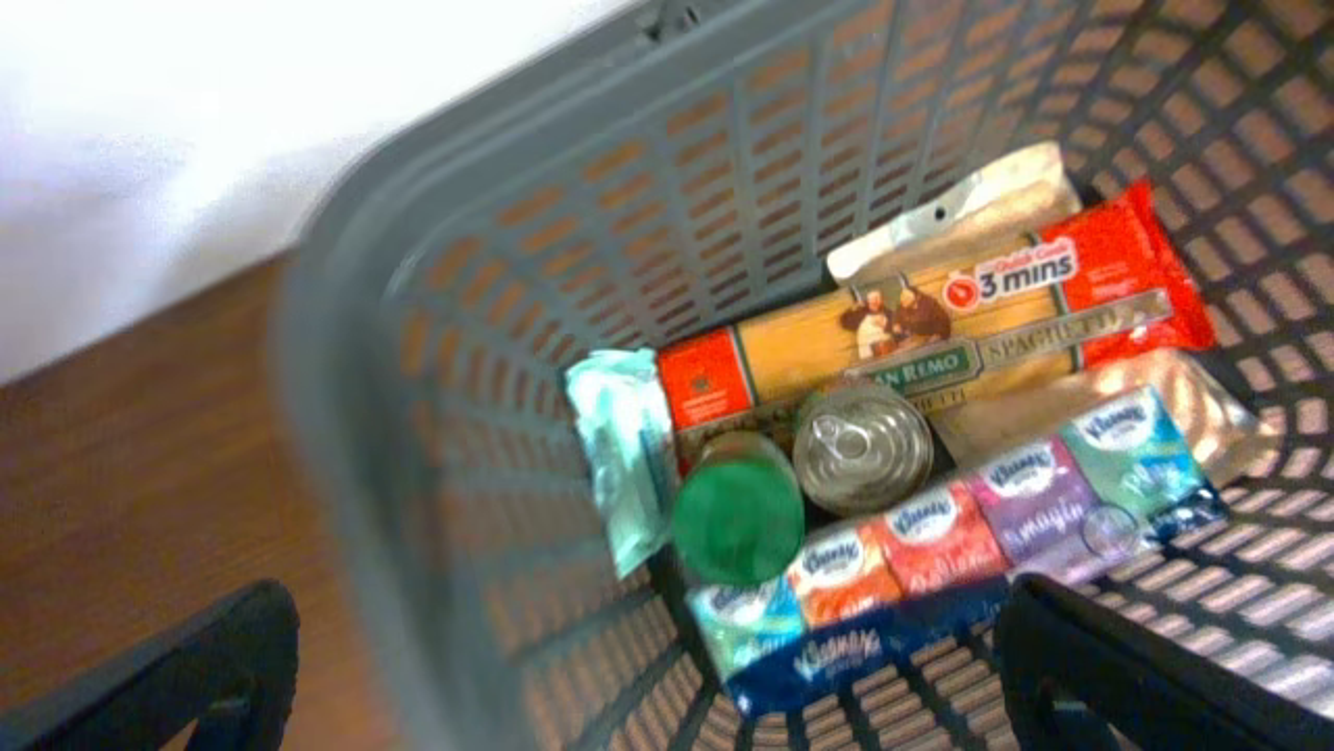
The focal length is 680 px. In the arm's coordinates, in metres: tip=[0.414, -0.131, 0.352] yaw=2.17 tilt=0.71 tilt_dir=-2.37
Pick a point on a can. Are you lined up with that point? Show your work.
Can: pixel (863, 451)
Spot straight below the gripper: (739, 564)
Gap right in the image ≈ 0.069 m
Gap up in the image ≈ 0.060 m
Image right, in the arm's axes = (cos(yaw), sin(yaw)) = (cos(2.17), sin(2.17)) = (-0.564, 0.826)
Image up, in the arm's axes = (-sin(yaw), cos(yaw)) = (-0.826, -0.564)
Move = gap right × image right + gap up × image up = 0.069 × (-0.564, 0.826) + 0.060 × (-0.826, -0.564) = (-0.088, 0.023) m
New position = tip + move = (0.414, -0.131) + (-0.088, 0.023) = (0.326, -0.108) m
Length of the move = √((-0.088)² + 0.023²) = 0.091 m
Lined up (within 0.02 m)? 0.091 ≥ 0.02, so no
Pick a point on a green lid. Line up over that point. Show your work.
Green lid: pixel (738, 518)
Spot straight below the gripper: (739, 564)
Gap right in the image ≈ 0.001 m
Gap up in the image ≈ 0.022 m
Image right, in the arm's axes = (cos(yaw), sin(yaw)) = (cos(2.17), sin(2.17)) = (-0.564, 0.826)
Image up, in the arm's axes = (-sin(yaw), cos(yaw)) = (-0.826, -0.564)
Move = gap right × image right + gap up × image up = 0.001 × (-0.564, 0.826) + 0.022 × (-0.826, -0.564) = (-0.019, -0.012) m
New position = tip + move = (0.414, -0.131) + (-0.019, -0.012) = (0.395, -0.143) m
Length of the move = √((-0.019)² + (-0.012)²) = 0.022 m
Already lined up (within 0.02 m)? 0.022 ≥ 0.02, so no
